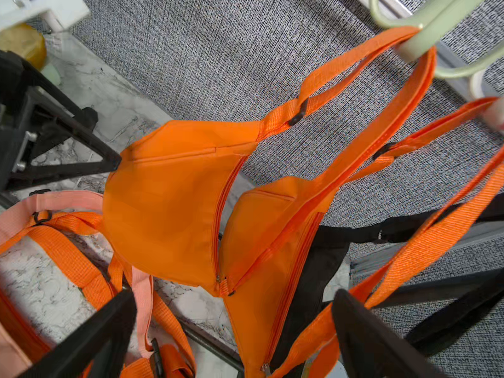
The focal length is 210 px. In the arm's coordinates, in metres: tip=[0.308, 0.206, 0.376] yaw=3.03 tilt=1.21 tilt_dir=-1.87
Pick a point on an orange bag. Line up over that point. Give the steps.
Orange bag: at (169, 203)
Where the gripper would land: (139, 353)
Offset right in the image ≈ -0.029 m (measured parallel to the ground, though from here the point appears right of the landing spot)
Offset up in the image ≈ 0.107 m
Image right, in the arm's axes = (cos(yaw), sin(yaw)) = (cos(3.03), sin(3.03)) = (-0.994, 0.111)
Image up, in the arm's axes = (-sin(yaw), cos(yaw)) = (-0.111, -0.994)
Move = offset right × image right + offset up × image up = -0.029 × (-0.994, 0.111) + 0.107 × (-0.111, -0.994) = (0.017, -0.110) m
Target = tip + move = (0.308, 0.206) + (0.017, -0.110) = (0.325, 0.096) m
Distance to move = √(0.017² + (-0.110)²) = 0.111 m
Lined up already (within 0.02 m)? 0.111 ≥ 0.02, so no
